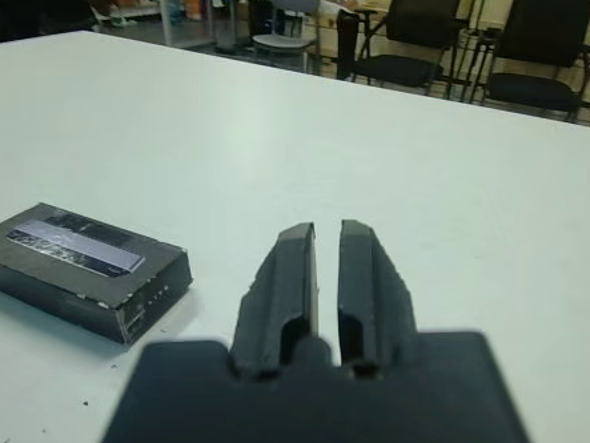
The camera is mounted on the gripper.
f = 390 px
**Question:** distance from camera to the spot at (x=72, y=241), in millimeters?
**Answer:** 241 mm or so.

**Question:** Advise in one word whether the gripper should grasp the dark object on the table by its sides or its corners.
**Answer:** sides

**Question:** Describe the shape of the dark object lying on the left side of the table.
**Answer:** flat rectangular block

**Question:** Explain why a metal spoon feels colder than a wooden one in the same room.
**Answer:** Metal conducts heat away from your hand faster than wood does.

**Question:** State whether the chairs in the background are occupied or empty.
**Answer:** empty

